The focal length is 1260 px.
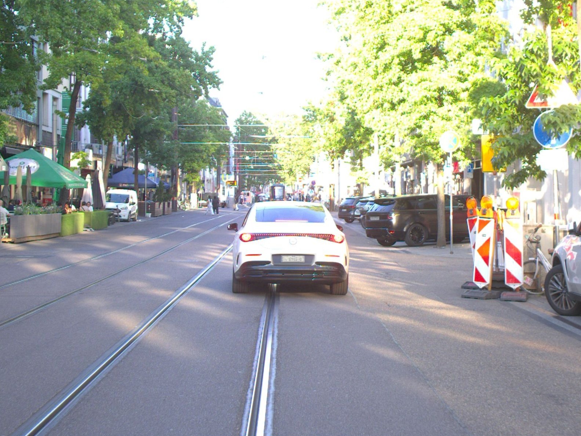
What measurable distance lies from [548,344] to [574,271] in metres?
3.31

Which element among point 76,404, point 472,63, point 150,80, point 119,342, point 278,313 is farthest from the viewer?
point 150,80

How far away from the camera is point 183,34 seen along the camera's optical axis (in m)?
71.2

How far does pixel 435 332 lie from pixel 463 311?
2.96 m

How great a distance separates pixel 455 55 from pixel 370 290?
21812 millimetres

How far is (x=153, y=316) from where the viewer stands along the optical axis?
16.0 m

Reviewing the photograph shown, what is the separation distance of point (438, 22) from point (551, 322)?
79.3 ft

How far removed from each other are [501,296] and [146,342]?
27.7 ft

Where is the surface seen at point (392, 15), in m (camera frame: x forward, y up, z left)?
(42.54, 6.78, -3.44)

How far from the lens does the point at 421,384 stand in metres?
10.4

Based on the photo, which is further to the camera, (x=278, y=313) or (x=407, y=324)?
(x=278, y=313)

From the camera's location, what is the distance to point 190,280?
74.9ft

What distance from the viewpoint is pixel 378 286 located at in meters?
22.0

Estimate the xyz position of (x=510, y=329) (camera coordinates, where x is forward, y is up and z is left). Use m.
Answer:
(15.34, -1.35, -2.68)

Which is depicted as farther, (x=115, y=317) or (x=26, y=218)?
(x=26, y=218)

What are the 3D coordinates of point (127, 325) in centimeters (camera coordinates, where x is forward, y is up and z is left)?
(1488, -126, 192)

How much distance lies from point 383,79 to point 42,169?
1452cm

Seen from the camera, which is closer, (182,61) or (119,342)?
(119,342)

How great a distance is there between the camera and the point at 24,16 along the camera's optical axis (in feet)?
131

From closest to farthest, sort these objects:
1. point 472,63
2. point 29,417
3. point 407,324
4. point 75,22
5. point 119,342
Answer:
1. point 29,417
2. point 119,342
3. point 407,324
4. point 75,22
5. point 472,63

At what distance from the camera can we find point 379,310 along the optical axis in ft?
57.3

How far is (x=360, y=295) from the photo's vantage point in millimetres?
19736

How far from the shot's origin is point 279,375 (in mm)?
10806
